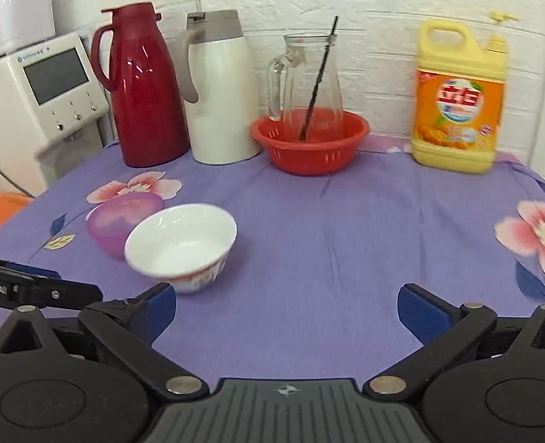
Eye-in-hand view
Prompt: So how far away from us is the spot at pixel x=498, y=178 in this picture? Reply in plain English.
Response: It's about 46.6 centimetres away.

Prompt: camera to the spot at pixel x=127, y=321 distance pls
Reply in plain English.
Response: Roughly 8.9 centimetres from the viewpoint.

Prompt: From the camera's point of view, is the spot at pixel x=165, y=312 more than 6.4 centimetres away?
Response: yes

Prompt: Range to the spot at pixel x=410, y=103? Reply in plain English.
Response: Close to 56.3 centimetres.

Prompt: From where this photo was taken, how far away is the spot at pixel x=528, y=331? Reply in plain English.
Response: Looks like 6.6 centimetres.

